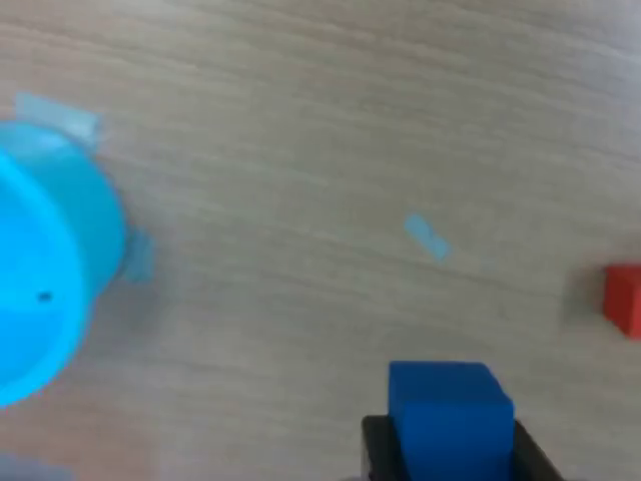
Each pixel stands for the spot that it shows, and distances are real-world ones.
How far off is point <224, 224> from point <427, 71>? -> The distance is about 10.5cm.
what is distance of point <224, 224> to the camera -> The camera is 26.4cm from point <224, 224>.
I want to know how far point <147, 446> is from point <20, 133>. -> roughly 15.9cm
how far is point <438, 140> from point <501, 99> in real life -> Close to 2.9cm.
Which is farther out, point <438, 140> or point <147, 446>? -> Point <147, 446> is farther.
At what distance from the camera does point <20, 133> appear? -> It's roughly 22.6cm from the lens.
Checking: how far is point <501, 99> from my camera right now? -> I'd estimate 24.7cm.
